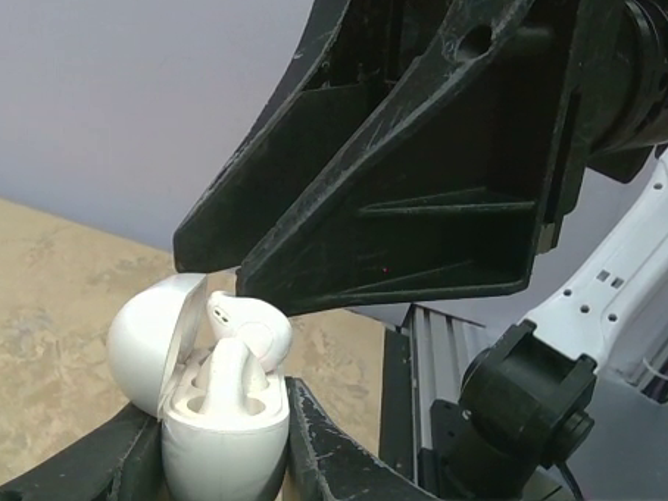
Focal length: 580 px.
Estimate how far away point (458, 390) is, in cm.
61.3
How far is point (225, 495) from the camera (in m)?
0.101
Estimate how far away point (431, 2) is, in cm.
16.2
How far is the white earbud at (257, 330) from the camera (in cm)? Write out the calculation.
Real span ≈ 2.1 cm
Opposite edges: (209, 298), (287, 351)
Apparent span = √((287 - 209)² + (351 - 298)²) = 94 px
Distance from the camera = focal length × real span / apparent span = 580 × 2.1 / 94 = 13.0 cm
